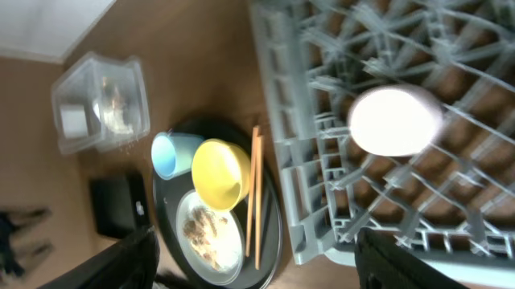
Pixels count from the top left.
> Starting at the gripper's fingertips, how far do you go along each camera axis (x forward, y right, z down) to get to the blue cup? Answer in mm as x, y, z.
[348, -135, -31]
